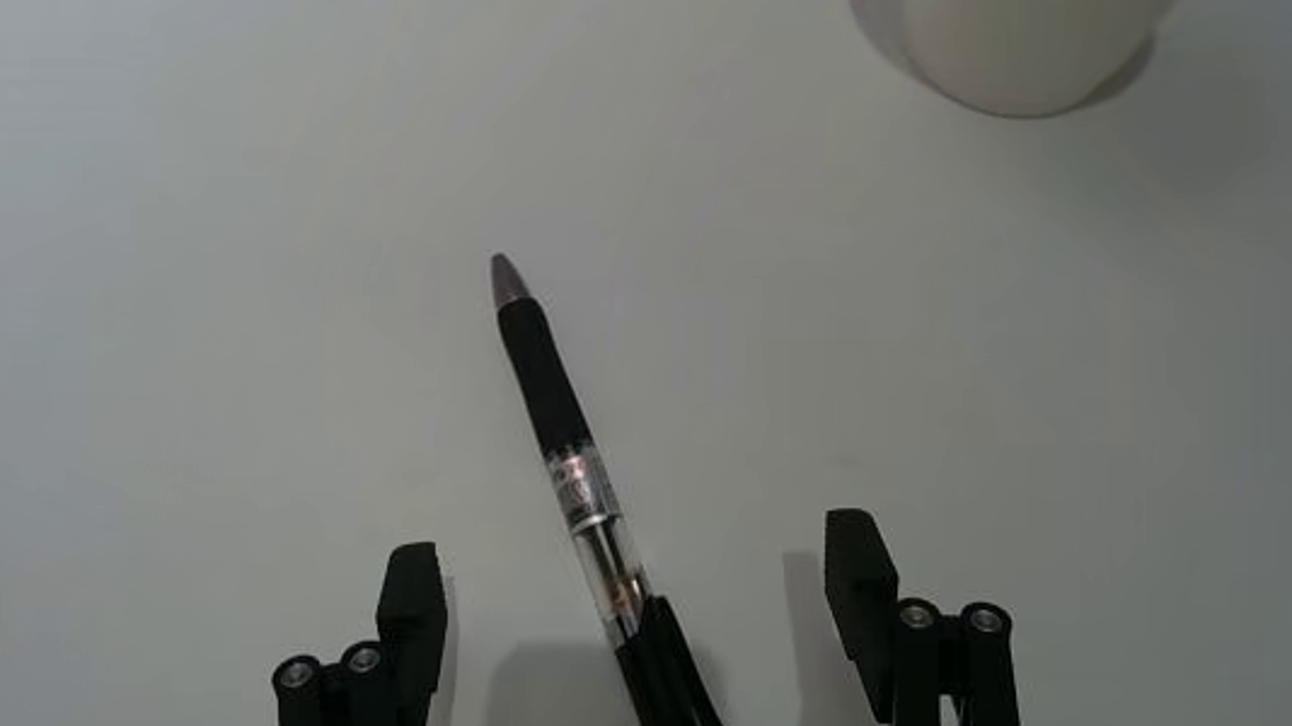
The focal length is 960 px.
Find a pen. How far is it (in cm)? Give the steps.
Location: (577, 473)
Edge pixels: (496, 254), (635, 631)
Size in pixels = √((635 − 496)² + (631 − 254)²) = 402 px
Physical size ≈ 10.6 cm
Depth = focal length × physical size / size in pixels = 960 × 10.6 / 402 = 25.3 cm
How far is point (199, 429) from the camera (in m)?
0.251
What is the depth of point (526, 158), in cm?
28.9
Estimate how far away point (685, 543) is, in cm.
23.7
